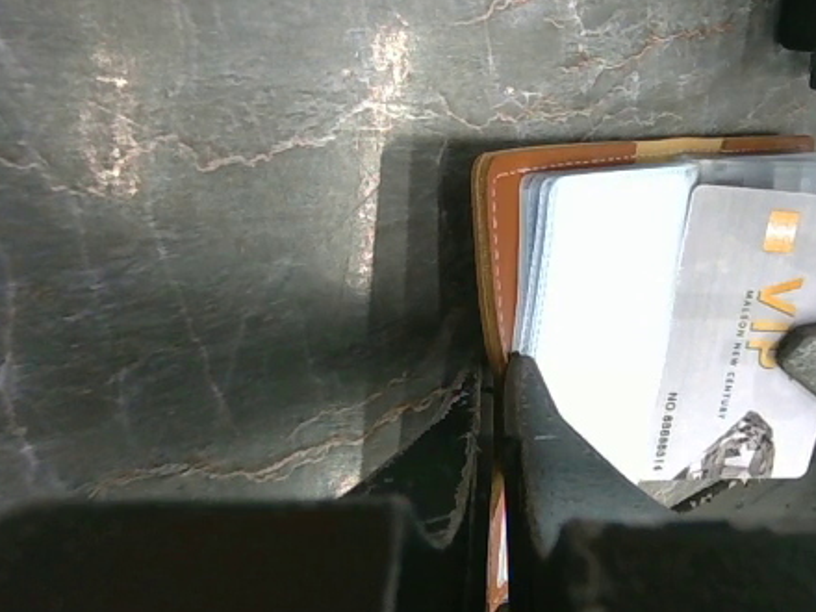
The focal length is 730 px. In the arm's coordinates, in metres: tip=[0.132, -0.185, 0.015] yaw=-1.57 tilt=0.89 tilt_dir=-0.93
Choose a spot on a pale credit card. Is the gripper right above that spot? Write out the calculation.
Pale credit card: pixel (772, 262)
Spot straight below the gripper: (459, 359)
Error right in the image ≈ 0.085 m
Error up in the image ≈ 0.008 m
Image right, in the arm's axes = (cos(yaw), sin(yaw)) = (cos(-1.57), sin(-1.57)) = (0.001, -1.000)
Image up, in the arm's axes = (-sin(yaw), cos(yaw)) = (1.000, 0.001)
Move = error right × image right + error up × image up = 0.085 × (0.001, -1.000) + 0.008 × (1.000, 0.001) = (0.008, -0.085) m
Goal = tip + move = (0.132, -0.185) + (0.008, -0.085) = (0.140, -0.270) m
Distance to move = √(0.008² + (-0.085)²) = 0.085 m
Lined up (within 0.02 m)? 0.085 ≥ 0.02, so no
